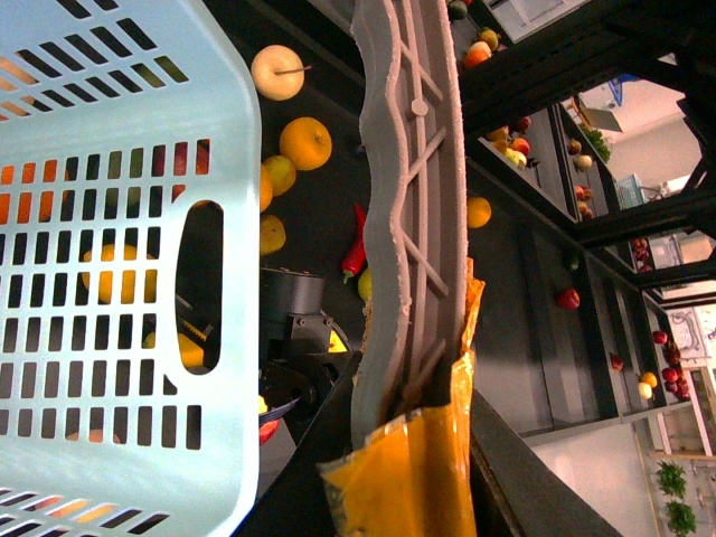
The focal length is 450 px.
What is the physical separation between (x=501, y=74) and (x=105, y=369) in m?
0.89

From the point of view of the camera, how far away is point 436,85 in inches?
3.11

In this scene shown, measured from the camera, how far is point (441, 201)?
0.08 metres

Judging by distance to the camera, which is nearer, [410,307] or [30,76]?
[410,307]

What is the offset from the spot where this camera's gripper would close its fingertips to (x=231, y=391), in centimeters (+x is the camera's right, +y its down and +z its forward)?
(-8.1, 4.5, 15.2)

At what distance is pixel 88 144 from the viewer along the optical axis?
285mm

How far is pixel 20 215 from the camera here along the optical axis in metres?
0.29

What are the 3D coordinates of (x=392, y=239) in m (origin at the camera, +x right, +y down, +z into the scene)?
(0.005, -0.005, 0.069)

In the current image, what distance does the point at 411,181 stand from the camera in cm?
7.3

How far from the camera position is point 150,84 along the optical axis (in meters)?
0.27

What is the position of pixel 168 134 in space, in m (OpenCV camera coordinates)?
(-0.120, -0.088, 0.280)

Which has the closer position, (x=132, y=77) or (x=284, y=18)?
(x=132, y=77)

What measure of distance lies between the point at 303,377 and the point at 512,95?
34.23 inches

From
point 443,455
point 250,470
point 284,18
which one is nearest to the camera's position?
point 443,455

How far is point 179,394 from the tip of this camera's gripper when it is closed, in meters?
0.20

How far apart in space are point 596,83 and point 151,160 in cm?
90.5

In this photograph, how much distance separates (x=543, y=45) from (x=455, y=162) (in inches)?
35.56

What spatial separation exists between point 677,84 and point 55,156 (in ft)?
3.28

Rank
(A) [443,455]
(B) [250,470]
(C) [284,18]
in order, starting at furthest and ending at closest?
(C) [284,18] > (B) [250,470] > (A) [443,455]

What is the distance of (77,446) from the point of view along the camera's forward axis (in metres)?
0.26

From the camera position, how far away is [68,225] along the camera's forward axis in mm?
283

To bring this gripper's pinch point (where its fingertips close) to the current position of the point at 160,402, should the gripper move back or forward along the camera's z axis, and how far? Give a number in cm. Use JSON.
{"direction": "forward", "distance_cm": 16.0}

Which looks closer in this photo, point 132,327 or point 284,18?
point 132,327

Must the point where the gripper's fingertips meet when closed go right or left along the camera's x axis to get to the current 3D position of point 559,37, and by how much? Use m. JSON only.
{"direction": "right", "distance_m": 0.355}

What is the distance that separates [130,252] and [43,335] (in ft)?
0.23

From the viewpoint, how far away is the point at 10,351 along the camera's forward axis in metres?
0.28

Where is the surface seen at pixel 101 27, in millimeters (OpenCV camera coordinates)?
(-131, -125, 225)
